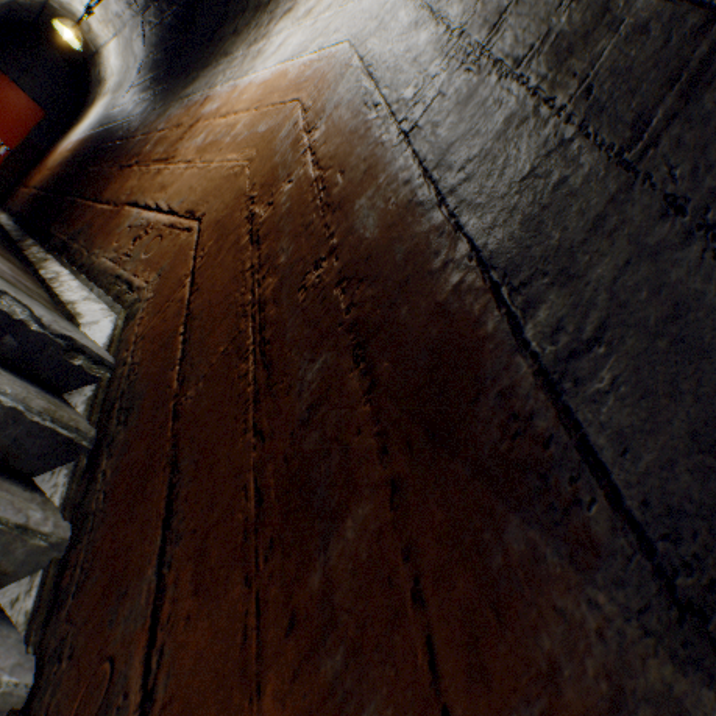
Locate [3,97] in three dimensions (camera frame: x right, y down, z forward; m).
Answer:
(-6.43, -4.71, 8.63)

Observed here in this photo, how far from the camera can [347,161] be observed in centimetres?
147

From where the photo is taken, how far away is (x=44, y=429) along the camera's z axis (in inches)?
50.3

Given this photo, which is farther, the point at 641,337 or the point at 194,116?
the point at 194,116

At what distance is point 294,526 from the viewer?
2.70ft

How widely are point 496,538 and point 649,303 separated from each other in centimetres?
38

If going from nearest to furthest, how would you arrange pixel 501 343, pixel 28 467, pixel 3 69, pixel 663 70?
pixel 501 343, pixel 663 70, pixel 28 467, pixel 3 69

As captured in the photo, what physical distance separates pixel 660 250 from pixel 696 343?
6.6 inches

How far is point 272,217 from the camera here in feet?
5.09

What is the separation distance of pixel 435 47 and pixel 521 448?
4.51 feet

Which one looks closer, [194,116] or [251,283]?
[251,283]

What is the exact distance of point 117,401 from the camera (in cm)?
145

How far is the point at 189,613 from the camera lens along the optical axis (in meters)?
0.84

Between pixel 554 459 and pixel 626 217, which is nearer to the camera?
pixel 554 459

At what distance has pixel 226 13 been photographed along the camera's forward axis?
159 inches

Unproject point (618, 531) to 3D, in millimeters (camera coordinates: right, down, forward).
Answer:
(285, 192, 574)

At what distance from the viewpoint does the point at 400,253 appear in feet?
3.54

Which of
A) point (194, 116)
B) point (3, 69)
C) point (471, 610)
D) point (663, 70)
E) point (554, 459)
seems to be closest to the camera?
point (471, 610)

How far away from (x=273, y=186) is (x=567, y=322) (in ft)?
4.00

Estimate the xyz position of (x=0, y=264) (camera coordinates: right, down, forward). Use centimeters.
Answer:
(-156, -41, 207)

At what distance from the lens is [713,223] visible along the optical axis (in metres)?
0.73

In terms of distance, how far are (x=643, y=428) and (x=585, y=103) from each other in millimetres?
707

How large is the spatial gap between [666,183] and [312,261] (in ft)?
2.44
